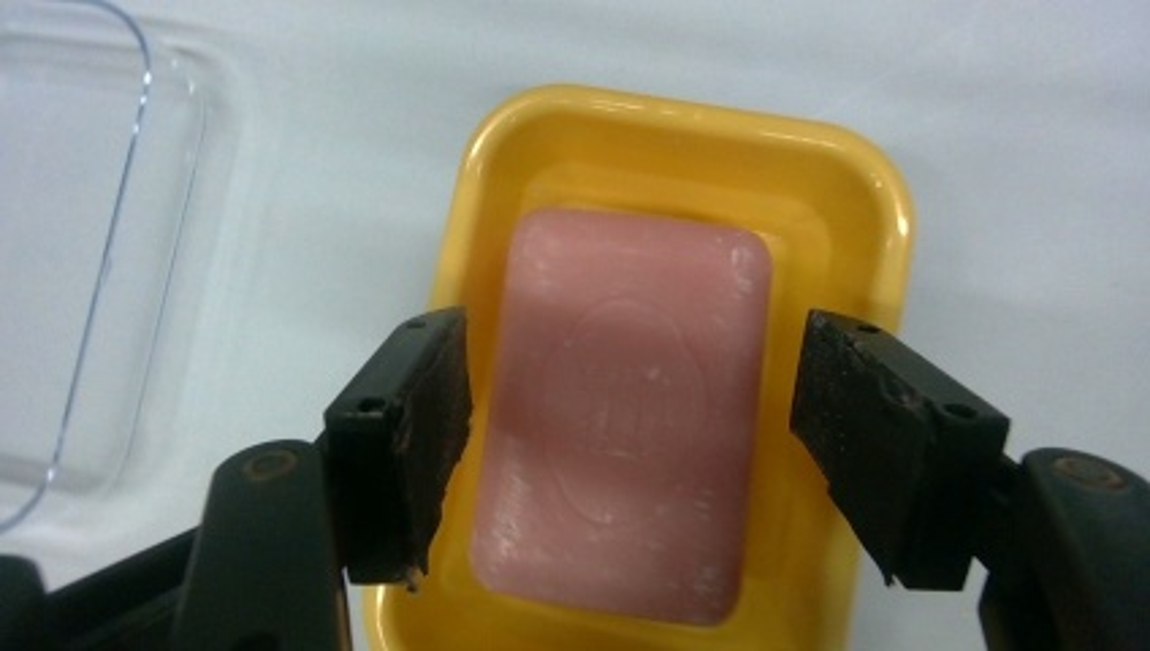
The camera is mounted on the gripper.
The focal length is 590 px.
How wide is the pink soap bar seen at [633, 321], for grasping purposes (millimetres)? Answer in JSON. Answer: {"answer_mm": 43}
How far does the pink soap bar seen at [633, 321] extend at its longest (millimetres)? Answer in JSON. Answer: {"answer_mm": 70}
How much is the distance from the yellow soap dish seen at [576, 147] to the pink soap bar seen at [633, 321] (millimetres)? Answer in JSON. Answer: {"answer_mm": 52}
